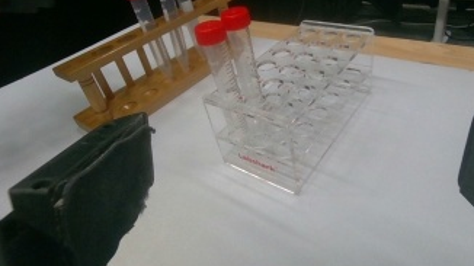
[request] Where should a robot be, left or right of the wooden tube rack at (147, 90), to pull it away from the side edge of the picture it's nearest?
[A] right
[B] left
[reply] A
[request] From the middle of the image, which direction, right or left, should a sideways sweep go so that it meets the wooden tube rack at (147, 90) on its way to the border?
[A] right
[B] left
[reply] B
